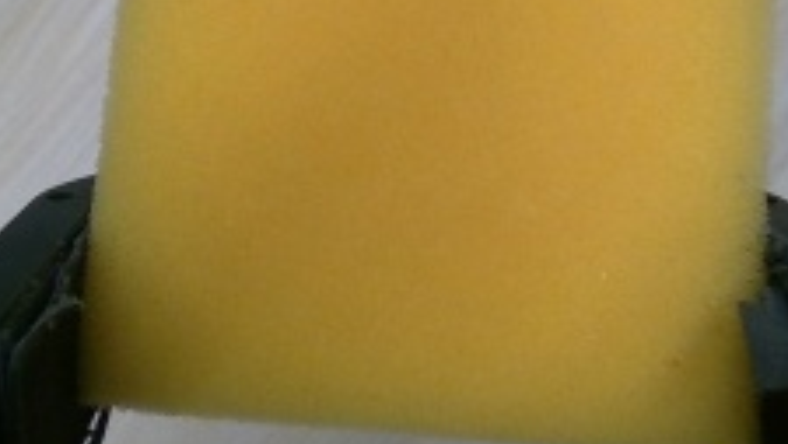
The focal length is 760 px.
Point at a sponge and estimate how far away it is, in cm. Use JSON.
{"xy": [425, 232], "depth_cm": 7.5}
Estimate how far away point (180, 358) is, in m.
0.077
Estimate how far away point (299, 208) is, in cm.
7.7
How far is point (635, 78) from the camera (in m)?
0.075
